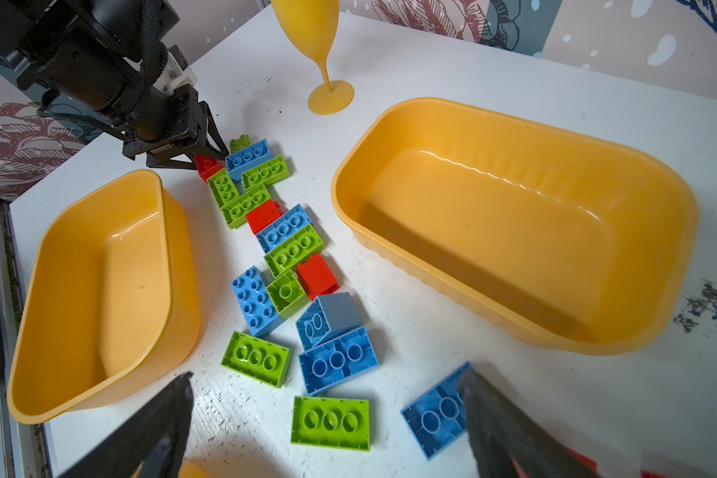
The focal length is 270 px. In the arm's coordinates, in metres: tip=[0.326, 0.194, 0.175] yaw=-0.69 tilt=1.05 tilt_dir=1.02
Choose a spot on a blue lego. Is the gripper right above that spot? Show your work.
Blue lego: pixel (433, 416)
Going straight down, the gripper lands at: (369, 403)
Gap right in the picture ≈ 0.047 m
Gap up in the picture ≈ -0.009 m
Picture right, in the arm's axes = (cos(yaw), sin(yaw)) = (cos(-0.69), sin(-0.69)) = (0.771, -0.637)
Picture up, in the arm's axes = (-sin(yaw), cos(yaw)) = (0.637, 0.771)
Move = gap right · picture right + gap up · picture up = 0.047 · (0.771, -0.637) + (-0.009) · (0.637, 0.771) = (0.031, -0.037) m
New position = tip + move = (0.326, 0.194) + (0.031, -0.037) = (0.357, 0.157) m
Distance to move = √(0.031² + (-0.037)²) = 0.048 m
Lined up (within 0.02 m)? 0.048 ≥ 0.02, so no
